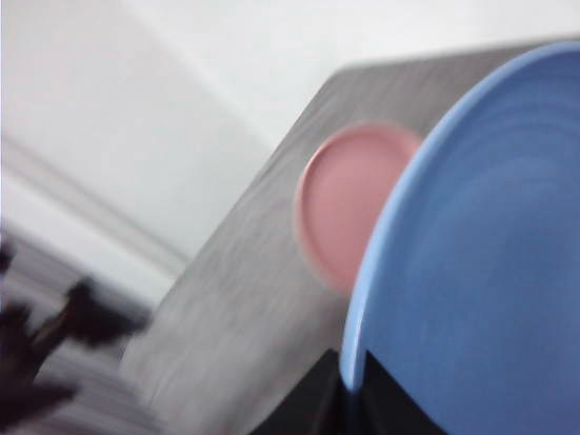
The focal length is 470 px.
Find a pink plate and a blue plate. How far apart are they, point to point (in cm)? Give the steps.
Pink plate: at (350, 176), depth ≈ 54.3 cm
Blue plate: at (513, 295), depth ≈ 15.1 cm
Difference across the image ≈ 11.1 cm
Depth difference = 54.3 - 15.1 = 39.2 cm
Total distance = √(difference across the image² + depth difference²) = √(11.1² + 39.2²) = 40.7 cm
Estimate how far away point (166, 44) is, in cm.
140.7
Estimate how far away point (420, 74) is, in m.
0.85
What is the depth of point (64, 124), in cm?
130.0
